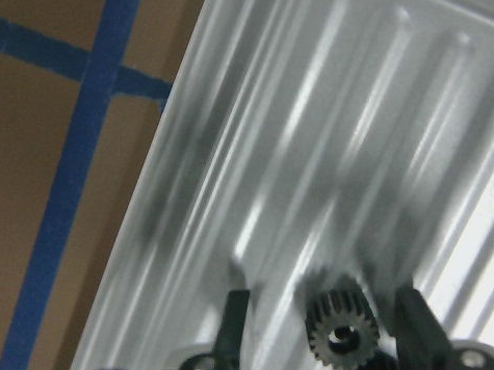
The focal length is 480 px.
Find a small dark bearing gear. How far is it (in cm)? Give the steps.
Position in the image: (341, 325)
Edges: (323, 294), (358, 365)
Span in the image = sqrt((358 - 323)^2 + (365 - 294)^2) = 79 px
Actual span ≈ 2.3 cm
Distance from the camera = focal length * actual span / span in the image = 480 * 2.3 / 79 = 14.0 cm
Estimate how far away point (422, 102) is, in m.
0.145
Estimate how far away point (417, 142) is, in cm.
14.7
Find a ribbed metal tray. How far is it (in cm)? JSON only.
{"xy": [392, 107], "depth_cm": 14.5}
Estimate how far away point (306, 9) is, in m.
0.142
